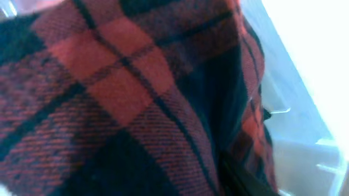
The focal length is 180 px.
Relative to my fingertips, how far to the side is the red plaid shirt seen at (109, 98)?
21 millimetres left

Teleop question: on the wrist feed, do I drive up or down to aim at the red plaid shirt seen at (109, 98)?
Up

